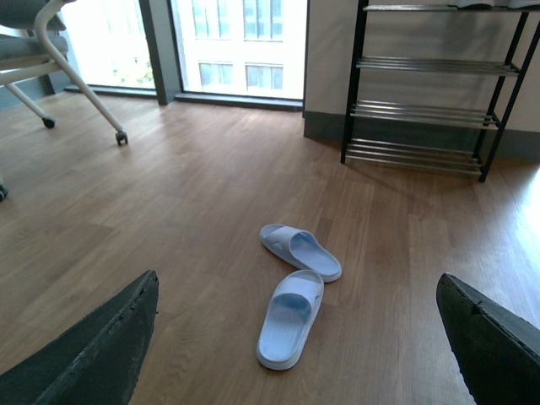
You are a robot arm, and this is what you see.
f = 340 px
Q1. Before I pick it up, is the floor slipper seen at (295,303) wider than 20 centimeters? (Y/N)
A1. N

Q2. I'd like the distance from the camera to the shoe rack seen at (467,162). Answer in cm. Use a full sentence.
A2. The z-distance from the camera to the shoe rack seen at (467,162) is 131.7 centimeters.

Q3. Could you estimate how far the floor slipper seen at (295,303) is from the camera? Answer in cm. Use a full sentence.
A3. The floor slipper seen at (295,303) has a depth from the camera of 69.6 centimeters.

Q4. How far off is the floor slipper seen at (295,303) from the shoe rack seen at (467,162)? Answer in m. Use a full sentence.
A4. Measured point to point, the shoe rack seen at (467,162) and the floor slipper seen at (295,303) are 1.027 meters apart.

